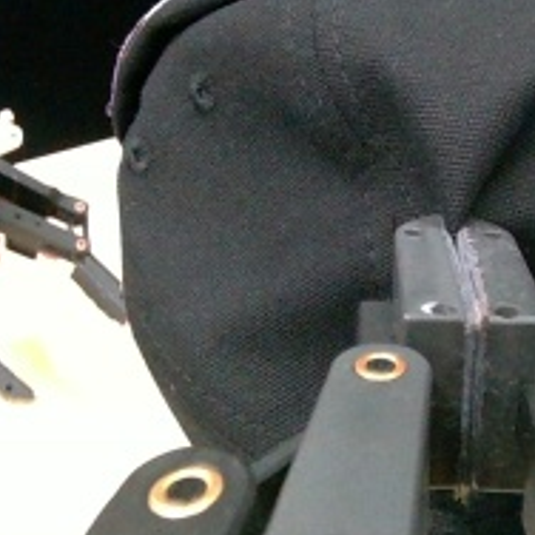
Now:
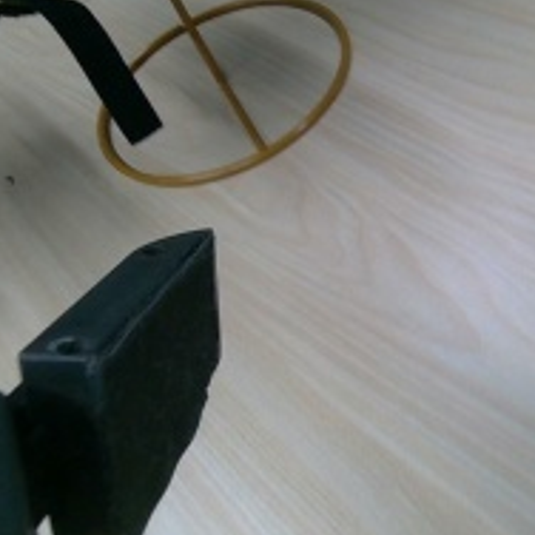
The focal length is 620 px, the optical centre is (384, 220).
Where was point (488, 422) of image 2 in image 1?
out of view
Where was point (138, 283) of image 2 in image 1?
on the gripper
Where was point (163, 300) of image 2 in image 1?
on the gripper
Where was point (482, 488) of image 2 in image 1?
out of view
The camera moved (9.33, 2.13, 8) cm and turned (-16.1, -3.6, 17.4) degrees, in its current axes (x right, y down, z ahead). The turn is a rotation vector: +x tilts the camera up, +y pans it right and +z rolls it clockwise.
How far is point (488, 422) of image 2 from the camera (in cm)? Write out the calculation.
In image 1: out of view, so can't triangulate
Depth by eye ≈ 21.8 cm
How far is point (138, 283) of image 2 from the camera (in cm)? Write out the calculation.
In image 1: it moves with the camera, so can't triangulate
Depth by eye ≈ 7.8 cm
